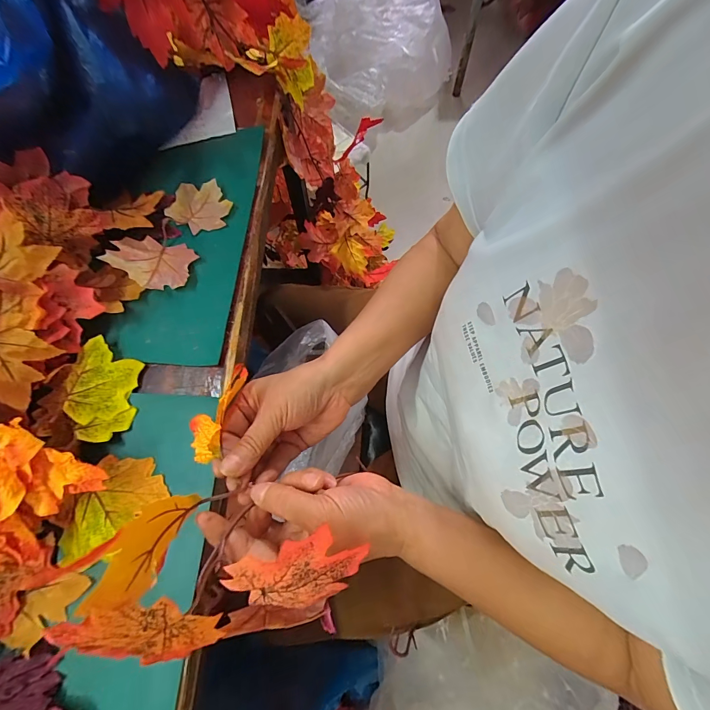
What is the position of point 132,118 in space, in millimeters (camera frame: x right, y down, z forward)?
(-255, -271, 408)

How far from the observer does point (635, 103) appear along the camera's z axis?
0.167 meters

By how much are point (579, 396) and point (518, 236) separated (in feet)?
0.345

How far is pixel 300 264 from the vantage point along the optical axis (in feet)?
3.523

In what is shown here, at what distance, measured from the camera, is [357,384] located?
30.9cm

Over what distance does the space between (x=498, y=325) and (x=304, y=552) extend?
0.191m

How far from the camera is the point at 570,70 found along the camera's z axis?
0.624 feet

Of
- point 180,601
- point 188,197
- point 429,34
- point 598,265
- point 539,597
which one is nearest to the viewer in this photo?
point 598,265

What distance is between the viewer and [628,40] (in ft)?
0.528

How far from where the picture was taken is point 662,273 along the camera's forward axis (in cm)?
16.4

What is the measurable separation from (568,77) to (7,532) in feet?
1.564

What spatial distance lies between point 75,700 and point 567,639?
1.213ft

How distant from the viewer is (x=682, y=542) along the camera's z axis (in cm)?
16.0

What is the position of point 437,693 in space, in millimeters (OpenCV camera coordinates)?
(152, 619, 653)

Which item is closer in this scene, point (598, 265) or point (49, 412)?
point (598, 265)

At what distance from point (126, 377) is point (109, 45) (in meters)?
0.358

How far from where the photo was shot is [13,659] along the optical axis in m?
0.275

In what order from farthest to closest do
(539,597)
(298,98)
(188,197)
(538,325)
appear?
(298,98), (188,197), (539,597), (538,325)

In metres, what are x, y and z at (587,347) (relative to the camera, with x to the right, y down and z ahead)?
(0.131, -0.004, 0.201)

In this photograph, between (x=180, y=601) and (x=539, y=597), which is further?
(x=180, y=601)

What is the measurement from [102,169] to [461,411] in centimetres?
47.0

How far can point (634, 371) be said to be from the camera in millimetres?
178
